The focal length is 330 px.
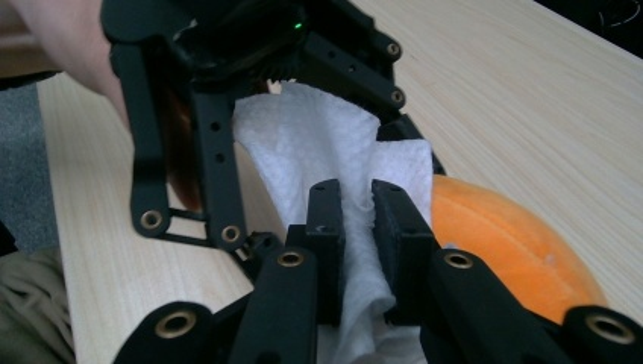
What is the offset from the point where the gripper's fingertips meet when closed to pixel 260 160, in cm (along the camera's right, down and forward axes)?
(-3.2, -1.5, 1.3)

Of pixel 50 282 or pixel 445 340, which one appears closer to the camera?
pixel 445 340

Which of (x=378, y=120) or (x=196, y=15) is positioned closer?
(x=196, y=15)

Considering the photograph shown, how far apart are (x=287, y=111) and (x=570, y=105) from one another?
327 mm

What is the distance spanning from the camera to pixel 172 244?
21.0 cm

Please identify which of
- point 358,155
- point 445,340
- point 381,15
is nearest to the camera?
point 445,340

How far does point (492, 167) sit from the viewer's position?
268mm

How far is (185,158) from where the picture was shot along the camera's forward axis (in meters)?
0.114

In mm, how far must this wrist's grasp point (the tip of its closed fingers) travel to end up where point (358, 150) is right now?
18

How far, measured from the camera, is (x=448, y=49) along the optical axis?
0.372 m

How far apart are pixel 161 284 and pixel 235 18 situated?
6.38 inches

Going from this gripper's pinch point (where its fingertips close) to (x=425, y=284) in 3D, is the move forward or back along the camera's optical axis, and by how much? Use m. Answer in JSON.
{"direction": "back", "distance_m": 0.040}

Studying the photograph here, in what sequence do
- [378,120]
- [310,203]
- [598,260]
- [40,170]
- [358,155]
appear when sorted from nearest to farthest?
[310,203] → [358,155] → [378,120] → [598,260] → [40,170]

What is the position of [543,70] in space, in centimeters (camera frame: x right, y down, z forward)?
(24.4, -12.2, 35.9)

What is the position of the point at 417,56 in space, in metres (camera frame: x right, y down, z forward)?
(0.105, -0.136, 0.358)

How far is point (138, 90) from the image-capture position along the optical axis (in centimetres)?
9.3

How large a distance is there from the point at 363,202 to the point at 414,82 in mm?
264

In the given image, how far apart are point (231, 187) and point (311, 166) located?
0.106 ft

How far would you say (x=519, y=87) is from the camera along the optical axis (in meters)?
0.337

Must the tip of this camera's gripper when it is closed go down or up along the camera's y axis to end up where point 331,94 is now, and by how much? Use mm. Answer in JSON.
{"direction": "up", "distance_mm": 41}

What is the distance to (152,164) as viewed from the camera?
0.093 meters

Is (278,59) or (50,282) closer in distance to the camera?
(278,59)

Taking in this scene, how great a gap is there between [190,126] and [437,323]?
0.320 ft

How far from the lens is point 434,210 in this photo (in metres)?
0.109

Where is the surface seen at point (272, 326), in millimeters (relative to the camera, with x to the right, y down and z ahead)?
(-8, 22, 51)

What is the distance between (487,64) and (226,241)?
36.5 centimetres

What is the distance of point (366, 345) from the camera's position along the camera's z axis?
7.2cm
